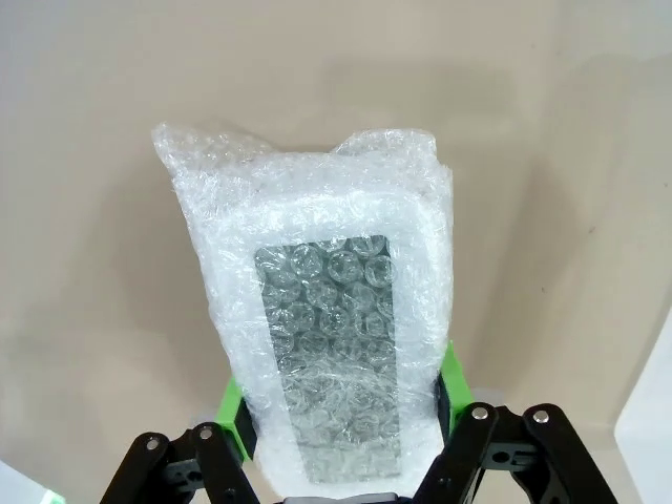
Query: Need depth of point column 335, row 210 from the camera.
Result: 0.100 m
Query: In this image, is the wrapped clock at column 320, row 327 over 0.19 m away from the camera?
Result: No
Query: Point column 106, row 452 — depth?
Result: 0.219 m
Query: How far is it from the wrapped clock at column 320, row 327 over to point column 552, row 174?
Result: 0.124 m
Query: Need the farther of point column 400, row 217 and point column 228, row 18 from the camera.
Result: Point column 228, row 18
